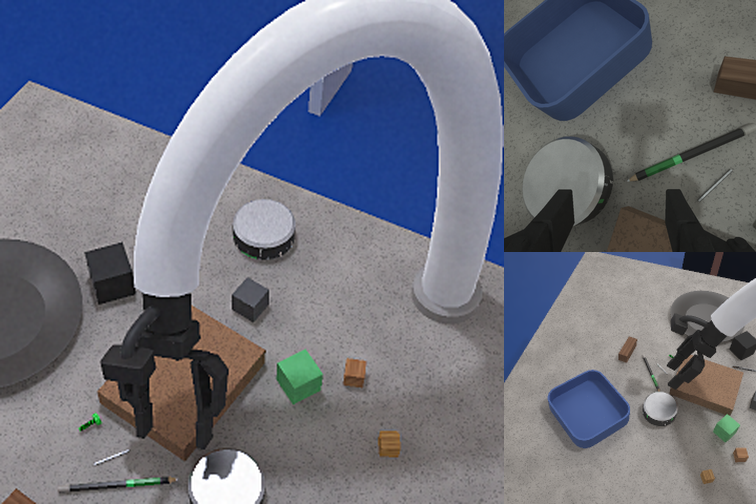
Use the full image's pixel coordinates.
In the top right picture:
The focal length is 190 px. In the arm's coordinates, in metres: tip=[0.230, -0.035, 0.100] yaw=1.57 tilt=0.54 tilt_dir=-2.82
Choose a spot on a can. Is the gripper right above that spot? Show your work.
Can: at (569, 172)
Going straight down, the gripper lands at: (636, 202)
Offset right in the picture ≈ -0.056 m
Offset up in the picture ≈ 0.027 m
Picture right, in the arm's axes = (cos(yaw), sin(yaw)) = (cos(1.57), sin(1.57)) = (0.001, 1.000)
Picture up, in the arm's axes = (-sin(yaw), cos(yaw)) = (-1.000, 0.001)
Move = offset right · picture right + offset up · picture up = -0.056 · (0.001, 1.000) + 0.027 · (-1.000, 0.001) = (-0.027, -0.056) m
Target = tip + move = (0.230, -0.035) + (-0.027, -0.056) = (0.203, -0.091) m
Distance to move = √((-0.027)² + (-0.056)²) = 0.062 m
Lined up (within 0.02 m)? 0.062 ≥ 0.02, so no
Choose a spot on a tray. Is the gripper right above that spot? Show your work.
Tray: at (574, 52)
Going straight down, the gripper lands at: (636, 202)
Offset right in the picture ≈ -0.086 m
Offset up in the picture ≈ 0.199 m
Picture right, in the arm's axes = (cos(yaw), sin(yaw)) = (cos(1.57), sin(1.57)) = (0.001, 1.000)
Picture up, in the arm's axes = (-sin(yaw), cos(yaw)) = (-1.000, 0.001)
Move = offset right · picture right + offset up · picture up = -0.086 · (0.001, 1.000) + 0.199 · (-1.000, 0.001) = (-0.199, -0.086) m
Target = tip + move = (0.230, -0.035) + (-0.199, -0.086) = (0.031, -0.121) m
Distance to move = √((-0.199)² + (-0.086)²) = 0.217 m
Lined up (within 0.02 m)? 0.217 ≥ 0.02, so no
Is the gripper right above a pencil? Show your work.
Pencil: at (694, 152)
Going straight down, the gripper lands at: (636, 202)
Offset right in the picture ≈ 0.060 m
Offset up in the picture ≈ 0.046 m
Picture right, in the arm's axes = (cos(yaw), sin(yaw)) = (cos(1.57), sin(1.57)) = (0.001, 1.000)
Picture up, in the arm's axes = (-sin(yaw), cos(yaw)) = (-1.000, 0.001)
Move = offset right · picture right + offset up · picture up = 0.060 · (0.001, 1.000) + 0.046 · (-1.000, 0.001) = (-0.046, 0.060) m
Target = tip + move = (0.230, -0.035) + (-0.046, 0.060) = (0.184, 0.025) m
Distance to move = √((-0.046)² + 0.060²) = 0.076 m
Lined up (within 0.02 m)? 0.076 ≥ 0.02, so no
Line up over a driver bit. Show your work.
Driver bit: at (714, 185)
Going straight down, the gripper lands at: (636, 202)
Offset right in the picture ≈ 0.075 m
Offset up in the picture ≈ 0.015 m
Picture right, in the arm's axes = (cos(yaw), sin(yaw)) = (cos(1.57), sin(1.57)) = (0.001, 1.000)
Picture up, in the arm's axes = (-sin(yaw), cos(yaw)) = (-1.000, 0.001)
Move = offset right · picture right + offset up · picture up = 0.075 · (0.001, 1.000) + 0.015 · (-1.000, 0.001) = (-0.015, 0.075) m
Target = tip + move = (0.230, -0.035) + (-0.015, 0.075) = (0.215, 0.040) m
Distance to move = √((-0.015)² + 0.075²) = 0.076 m
Lined up to begin with (within 0.02 m)? 0.076 ≥ 0.02, so no
